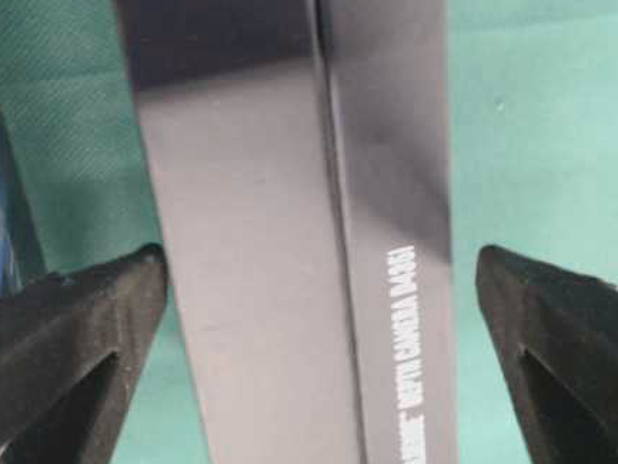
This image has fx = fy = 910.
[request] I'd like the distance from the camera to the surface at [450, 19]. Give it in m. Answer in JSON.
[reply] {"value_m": 0.238}
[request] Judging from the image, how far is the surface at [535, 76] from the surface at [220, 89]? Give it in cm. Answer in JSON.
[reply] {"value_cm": 13.6}
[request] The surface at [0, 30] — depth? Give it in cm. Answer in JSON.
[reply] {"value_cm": 21.3}
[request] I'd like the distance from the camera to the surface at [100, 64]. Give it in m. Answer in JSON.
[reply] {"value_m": 0.223}
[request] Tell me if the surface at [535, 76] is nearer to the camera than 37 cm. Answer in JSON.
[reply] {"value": true}
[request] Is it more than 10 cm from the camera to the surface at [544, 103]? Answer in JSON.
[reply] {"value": true}
